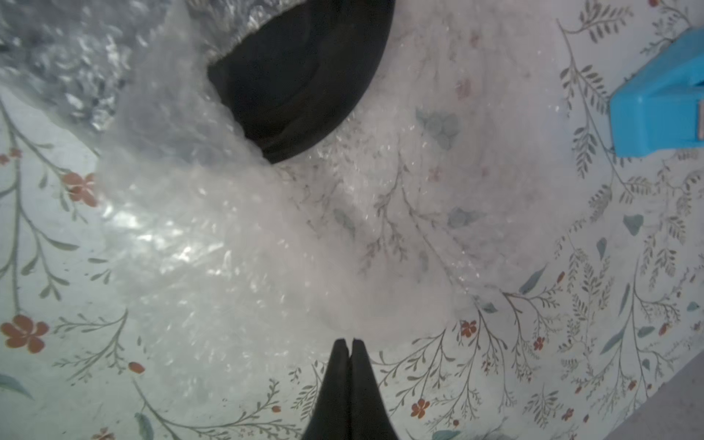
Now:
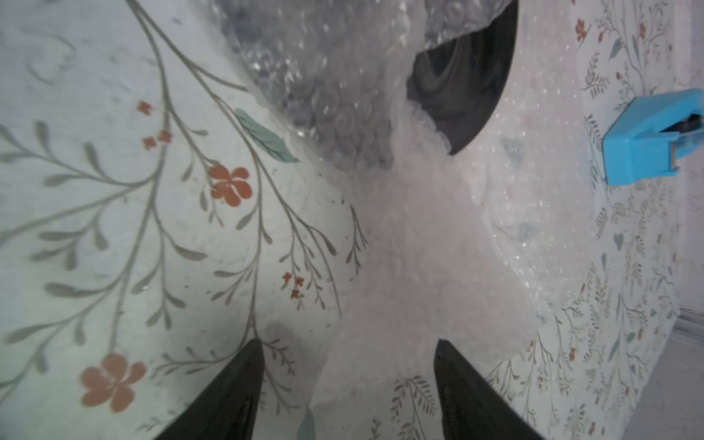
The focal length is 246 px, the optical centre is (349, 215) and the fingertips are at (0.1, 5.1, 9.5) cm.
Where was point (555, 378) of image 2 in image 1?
[510, 364]
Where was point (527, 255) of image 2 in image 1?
[463, 241]
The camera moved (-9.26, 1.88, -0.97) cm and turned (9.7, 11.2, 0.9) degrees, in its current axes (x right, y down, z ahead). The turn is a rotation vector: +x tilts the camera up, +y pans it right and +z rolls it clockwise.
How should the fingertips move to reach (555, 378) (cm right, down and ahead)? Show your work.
Same point in image 1: (510, 364)
Lens distortion: small
With the camera's turn undone = (510, 364) rotated by (-9.7, -11.2, -0.9) degrees = (465, 405)
Disparity in x = 465 - 555 = -90 px
Pixels from centre = 465 - 349 = 116 px
Depth = (focal length · move right - pixels from centre · move ahead) / disparity = (246 · (-9.26) - 116 · (-0.97)) / (-90) = (-2277.96 - (-112.52)) / (-90) = -2165.44 / (-90) = 24.1 cm
Right of the camera ≈ 20.2 cm
Down from the camera ≈ 14.9 cm
Offset = (right, down, depth) - fingertips = (20.2, 14.9, 24.1) - (0.1, 5.1, 9.5) = (20.1, 9.8, 14.6) cm
Would the fingertips close on that exact spot? no
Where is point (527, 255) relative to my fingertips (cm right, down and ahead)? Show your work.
Same point in image 1: (463, 241)
Lens distortion: small
With the camera's turn undone = (463, 241) rotated by (-9.7, -11.2, -0.9) degrees = (412, 280)
Disparity in x = 412 - 527 = -115 px
Pixels from centre = 412 - 349 = 63 px
Depth = (focal length · move right - pixels from centre · move ahead) / disparity = (246 · (-9.26) - 63 · (-0.97)) / (-115) = (-2277.96 - (-61.11)) / (-115) = -2216.85 / (-115) = 19.3 cm
Right of the camera ≈ 14.0 cm
Down from the camera ≈ 2.9 cm
Offset = (right, down, depth) - fingertips = (14.0, 2.9, 19.3) - (0.1, 5.1, 9.5) = (13.9, -2.2, 9.8) cm
Would the fingertips close on that exact spot? no
